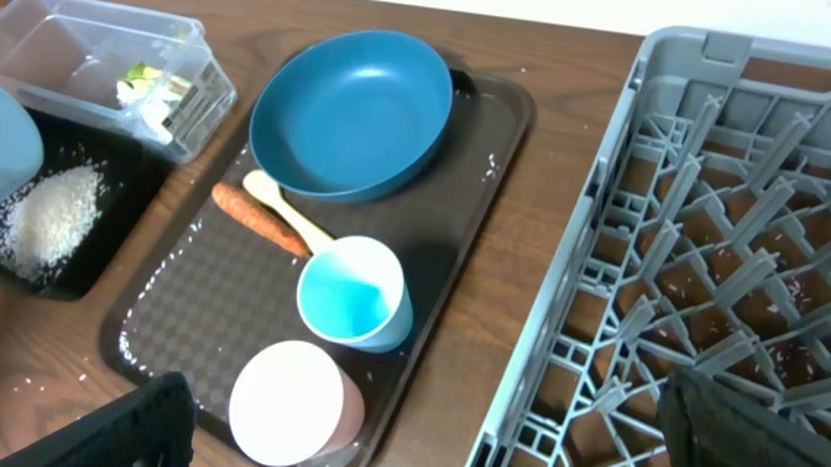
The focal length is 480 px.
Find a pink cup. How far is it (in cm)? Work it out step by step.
Position in the image: (296, 400)
Edge pixels: (273, 344), (311, 457)
Apparent size = sqrt((311 - 273)^2 + (457 - 344)^2) = 119 px
Physical size: about 7.6 cm
Depth = focal length * physical size / apparent size = 480 * 7.6 / 119 = 30.7 cm
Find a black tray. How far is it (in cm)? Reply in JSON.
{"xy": [192, 325], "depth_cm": 43.9}
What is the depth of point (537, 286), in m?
0.39
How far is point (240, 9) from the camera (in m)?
0.65
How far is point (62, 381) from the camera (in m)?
0.45
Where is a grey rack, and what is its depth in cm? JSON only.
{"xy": [719, 268], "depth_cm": 35.5}
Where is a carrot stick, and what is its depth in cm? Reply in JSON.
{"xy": [234, 202], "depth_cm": 45.9}
